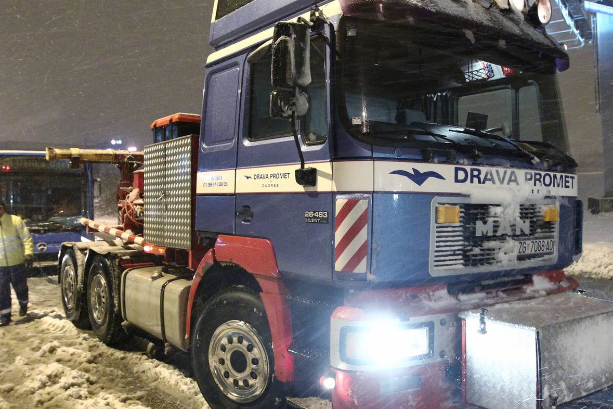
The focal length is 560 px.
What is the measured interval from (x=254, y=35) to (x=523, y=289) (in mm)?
2733

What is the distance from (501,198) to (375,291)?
111cm

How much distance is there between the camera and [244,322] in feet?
13.2

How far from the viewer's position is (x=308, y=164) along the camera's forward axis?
351cm

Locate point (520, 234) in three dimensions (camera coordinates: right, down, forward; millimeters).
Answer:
(1478, 205, 3902)

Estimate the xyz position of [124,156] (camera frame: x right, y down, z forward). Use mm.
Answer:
(-2515, -665, 7701)

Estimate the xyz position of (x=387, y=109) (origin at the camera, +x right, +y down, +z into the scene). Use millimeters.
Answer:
(499, -589, 3468)

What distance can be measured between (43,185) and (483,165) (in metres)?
12.9

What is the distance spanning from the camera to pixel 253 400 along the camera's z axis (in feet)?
13.0

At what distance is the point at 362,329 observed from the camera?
10.6 feet

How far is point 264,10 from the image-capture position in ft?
13.7

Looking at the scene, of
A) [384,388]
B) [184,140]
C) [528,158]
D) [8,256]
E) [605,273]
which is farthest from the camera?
[605,273]

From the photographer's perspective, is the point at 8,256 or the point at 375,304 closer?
the point at 375,304

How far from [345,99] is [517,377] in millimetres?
1853

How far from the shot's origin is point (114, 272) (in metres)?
6.38

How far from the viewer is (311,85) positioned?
3.52 m

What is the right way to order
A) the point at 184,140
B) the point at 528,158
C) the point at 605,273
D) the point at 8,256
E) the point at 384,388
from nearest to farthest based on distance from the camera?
the point at 384,388
the point at 528,158
the point at 184,140
the point at 8,256
the point at 605,273

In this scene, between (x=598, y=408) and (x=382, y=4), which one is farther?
(x=598, y=408)

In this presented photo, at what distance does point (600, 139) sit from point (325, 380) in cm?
3389

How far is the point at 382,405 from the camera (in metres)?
3.26

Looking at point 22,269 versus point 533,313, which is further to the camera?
point 22,269

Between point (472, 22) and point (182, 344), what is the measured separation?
3411mm

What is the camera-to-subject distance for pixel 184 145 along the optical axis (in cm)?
512
